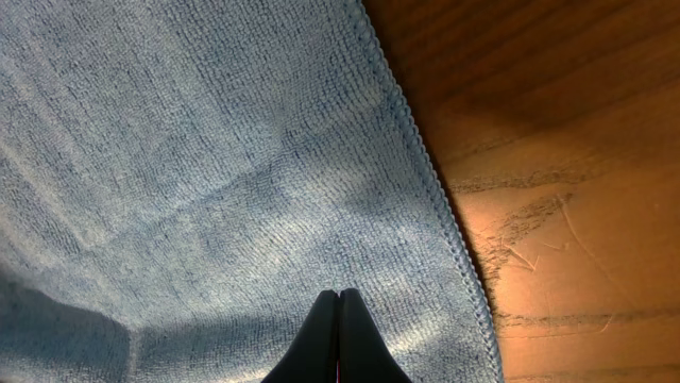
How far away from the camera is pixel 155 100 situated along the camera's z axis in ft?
0.406

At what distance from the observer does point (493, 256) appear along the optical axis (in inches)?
4.43

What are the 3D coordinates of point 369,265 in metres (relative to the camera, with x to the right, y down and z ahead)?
(0.012, 0.027, 0.125)

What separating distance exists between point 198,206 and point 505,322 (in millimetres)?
122

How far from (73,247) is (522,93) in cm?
20.1

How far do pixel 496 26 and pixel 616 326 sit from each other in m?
0.101

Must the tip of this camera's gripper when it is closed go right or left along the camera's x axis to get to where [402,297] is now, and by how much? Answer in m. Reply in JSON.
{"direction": "right", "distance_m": 0.024}

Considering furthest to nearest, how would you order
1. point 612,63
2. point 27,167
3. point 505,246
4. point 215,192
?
point 27,167
point 215,192
point 505,246
point 612,63

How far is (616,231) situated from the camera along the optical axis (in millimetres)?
99

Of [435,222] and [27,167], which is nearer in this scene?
[435,222]

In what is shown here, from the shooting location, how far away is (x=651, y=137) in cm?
8.8

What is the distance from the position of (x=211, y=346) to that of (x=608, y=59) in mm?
181

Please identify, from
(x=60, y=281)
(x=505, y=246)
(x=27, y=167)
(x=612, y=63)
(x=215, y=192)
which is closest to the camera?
(x=612, y=63)

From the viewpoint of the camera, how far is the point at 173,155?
130 millimetres

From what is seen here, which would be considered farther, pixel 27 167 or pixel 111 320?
pixel 111 320

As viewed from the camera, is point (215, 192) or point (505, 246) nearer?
point (505, 246)

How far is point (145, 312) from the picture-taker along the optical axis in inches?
6.81

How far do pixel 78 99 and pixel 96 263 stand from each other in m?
0.081

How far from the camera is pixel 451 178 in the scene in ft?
0.352

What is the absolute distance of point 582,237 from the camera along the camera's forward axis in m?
0.102

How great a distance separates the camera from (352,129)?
108mm

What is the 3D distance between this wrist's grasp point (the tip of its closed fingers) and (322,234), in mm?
37

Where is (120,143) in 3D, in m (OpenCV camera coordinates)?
(-0.086, -0.019, 0.135)

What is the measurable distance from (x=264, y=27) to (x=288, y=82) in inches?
0.69

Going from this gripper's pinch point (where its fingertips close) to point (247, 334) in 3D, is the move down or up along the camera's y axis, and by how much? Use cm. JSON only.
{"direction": "down", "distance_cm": 3.0}

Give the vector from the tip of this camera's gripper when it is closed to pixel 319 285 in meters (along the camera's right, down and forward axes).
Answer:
(-0.007, 0.003, 0.040)

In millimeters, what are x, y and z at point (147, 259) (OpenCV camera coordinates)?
(-87, 32, 157)
